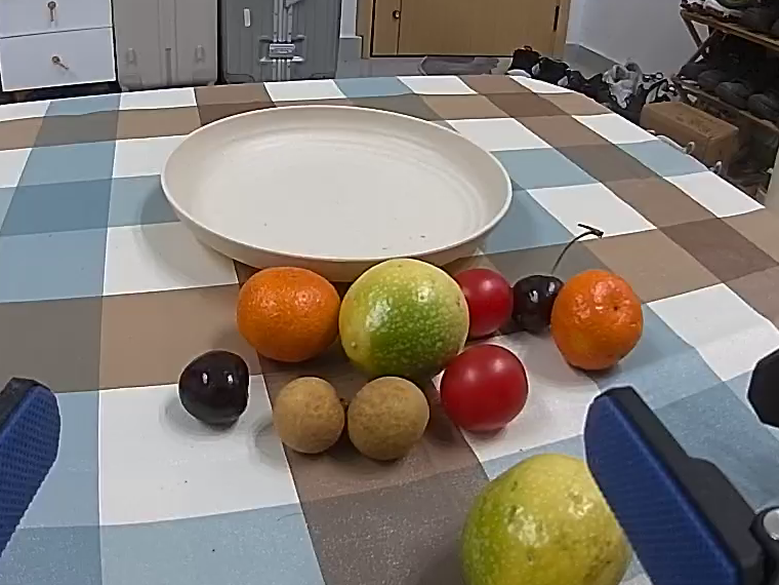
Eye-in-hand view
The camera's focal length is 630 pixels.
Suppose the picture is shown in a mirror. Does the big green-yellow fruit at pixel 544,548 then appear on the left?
yes
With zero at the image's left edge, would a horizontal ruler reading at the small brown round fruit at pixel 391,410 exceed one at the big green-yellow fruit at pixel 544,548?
no
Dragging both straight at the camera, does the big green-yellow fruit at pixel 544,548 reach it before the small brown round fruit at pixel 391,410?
yes
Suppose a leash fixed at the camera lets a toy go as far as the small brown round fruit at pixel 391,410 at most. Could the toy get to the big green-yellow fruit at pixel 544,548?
yes
